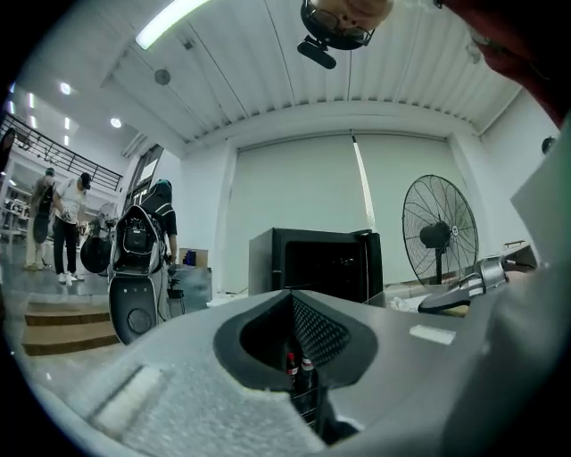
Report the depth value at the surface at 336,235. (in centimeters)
42.6 centimeters
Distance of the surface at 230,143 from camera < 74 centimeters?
no
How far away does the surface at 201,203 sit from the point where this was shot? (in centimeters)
165.2 centimeters
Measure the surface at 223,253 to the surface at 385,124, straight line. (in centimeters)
287.5 centimeters
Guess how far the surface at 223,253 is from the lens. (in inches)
63.7 inches
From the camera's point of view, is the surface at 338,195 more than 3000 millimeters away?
no
